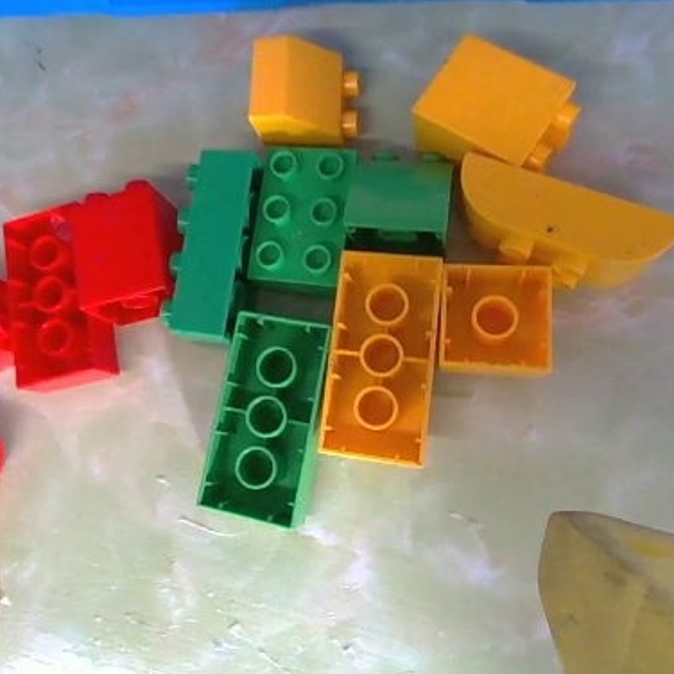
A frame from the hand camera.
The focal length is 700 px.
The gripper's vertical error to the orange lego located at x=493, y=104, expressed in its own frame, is 0.031 metres up.
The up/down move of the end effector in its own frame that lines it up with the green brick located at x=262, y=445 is 0.070 metres down.
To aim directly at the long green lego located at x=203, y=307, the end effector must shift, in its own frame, down.
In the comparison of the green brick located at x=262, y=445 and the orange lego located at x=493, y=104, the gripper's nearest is the green brick.
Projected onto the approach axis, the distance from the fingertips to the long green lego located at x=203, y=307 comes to 0.131 metres.
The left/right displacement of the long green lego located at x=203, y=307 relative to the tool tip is 0.018 metres to the left.
